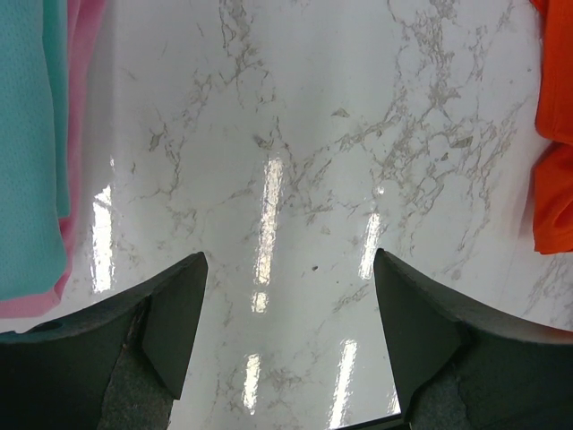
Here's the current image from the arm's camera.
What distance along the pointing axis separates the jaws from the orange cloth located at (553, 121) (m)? 0.189
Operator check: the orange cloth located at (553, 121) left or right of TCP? right
